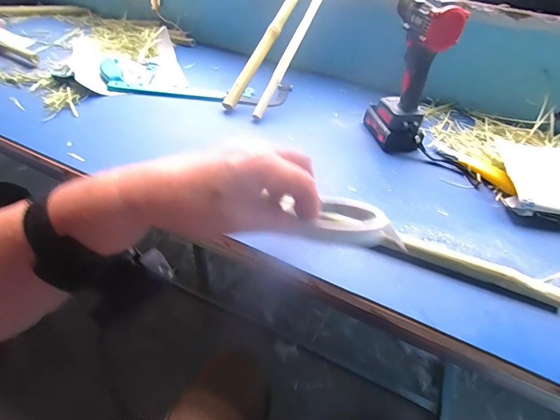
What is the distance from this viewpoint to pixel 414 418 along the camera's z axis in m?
1.012

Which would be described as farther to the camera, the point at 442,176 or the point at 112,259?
the point at 442,176

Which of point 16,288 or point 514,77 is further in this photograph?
point 514,77

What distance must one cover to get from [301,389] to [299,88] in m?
0.947

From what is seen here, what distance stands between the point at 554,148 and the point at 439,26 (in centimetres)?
33.4

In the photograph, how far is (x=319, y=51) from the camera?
2.659ft

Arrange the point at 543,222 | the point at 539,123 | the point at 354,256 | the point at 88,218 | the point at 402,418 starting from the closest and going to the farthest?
the point at 88,218 → the point at 354,256 → the point at 543,222 → the point at 539,123 → the point at 402,418

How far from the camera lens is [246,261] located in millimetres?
1325

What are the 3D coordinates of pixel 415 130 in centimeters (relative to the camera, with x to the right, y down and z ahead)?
(23.8, -13.8, 59.5)

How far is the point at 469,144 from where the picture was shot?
654mm

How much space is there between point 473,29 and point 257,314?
1096mm

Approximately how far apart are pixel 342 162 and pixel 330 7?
15.83 inches

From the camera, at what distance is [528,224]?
0.501 m

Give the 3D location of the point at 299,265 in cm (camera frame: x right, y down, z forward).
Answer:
(2.3, 6.7, 38.5)

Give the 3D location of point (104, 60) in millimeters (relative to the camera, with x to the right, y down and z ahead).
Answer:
(-408, -344, 763)

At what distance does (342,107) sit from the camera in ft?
2.404

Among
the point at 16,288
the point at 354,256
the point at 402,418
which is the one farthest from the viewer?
the point at 402,418

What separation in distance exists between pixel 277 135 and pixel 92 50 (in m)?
0.549

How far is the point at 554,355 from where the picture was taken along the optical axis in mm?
351

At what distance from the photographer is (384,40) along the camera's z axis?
79.1 cm

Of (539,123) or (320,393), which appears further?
(320,393)

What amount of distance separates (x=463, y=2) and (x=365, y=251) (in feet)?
1.969

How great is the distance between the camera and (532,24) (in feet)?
2.135
